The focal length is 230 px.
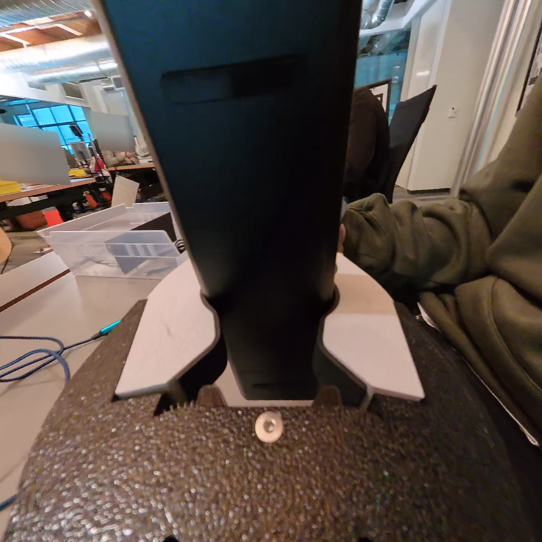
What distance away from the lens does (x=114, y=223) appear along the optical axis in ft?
1.900

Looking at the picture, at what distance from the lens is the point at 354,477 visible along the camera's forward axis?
4.2cm

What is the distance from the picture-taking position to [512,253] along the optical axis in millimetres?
230

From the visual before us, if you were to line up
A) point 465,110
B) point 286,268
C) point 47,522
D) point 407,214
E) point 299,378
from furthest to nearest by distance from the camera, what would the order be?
point 465,110 → point 407,214 → point 299,378 → point 286,268 → point 47,522

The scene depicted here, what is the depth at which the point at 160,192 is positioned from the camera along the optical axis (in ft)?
12.108

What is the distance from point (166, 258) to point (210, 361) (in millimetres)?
371

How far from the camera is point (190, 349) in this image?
0.230ft

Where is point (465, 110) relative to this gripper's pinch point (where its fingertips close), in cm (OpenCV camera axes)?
(259.2, -212.9, 288.9)

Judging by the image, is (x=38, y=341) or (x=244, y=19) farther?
(x=38, y=341)

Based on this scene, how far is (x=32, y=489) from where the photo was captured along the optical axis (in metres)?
0.044

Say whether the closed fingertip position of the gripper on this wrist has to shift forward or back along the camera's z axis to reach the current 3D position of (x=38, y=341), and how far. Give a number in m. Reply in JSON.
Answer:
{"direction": "forward", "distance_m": 0.170}

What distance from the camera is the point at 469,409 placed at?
5.6 centimetres

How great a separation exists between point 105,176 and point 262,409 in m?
5.064

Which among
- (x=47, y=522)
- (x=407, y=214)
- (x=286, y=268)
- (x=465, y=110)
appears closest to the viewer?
(x=47, y=522)

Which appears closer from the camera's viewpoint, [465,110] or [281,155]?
[281,155]

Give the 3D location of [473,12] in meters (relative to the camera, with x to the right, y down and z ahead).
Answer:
(2.328, -2.966, 2.610)

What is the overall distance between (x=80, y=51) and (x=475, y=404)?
7.415 meters

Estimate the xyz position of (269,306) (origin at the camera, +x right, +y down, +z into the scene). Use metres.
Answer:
(0.000, 0.013, 0.087)

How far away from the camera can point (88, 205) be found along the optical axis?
4801mm

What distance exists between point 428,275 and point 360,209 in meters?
0.127

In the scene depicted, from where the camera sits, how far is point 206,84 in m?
0.049

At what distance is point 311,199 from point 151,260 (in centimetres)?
41.2

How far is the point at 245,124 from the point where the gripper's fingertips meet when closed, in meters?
0.093

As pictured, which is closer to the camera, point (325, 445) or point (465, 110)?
point (325, 445)

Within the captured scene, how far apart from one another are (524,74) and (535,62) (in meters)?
3.002

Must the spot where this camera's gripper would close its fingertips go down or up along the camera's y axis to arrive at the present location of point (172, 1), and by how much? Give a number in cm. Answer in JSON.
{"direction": "up", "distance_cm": 3.9}

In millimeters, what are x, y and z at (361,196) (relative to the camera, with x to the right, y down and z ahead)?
(416, -344, 1043)
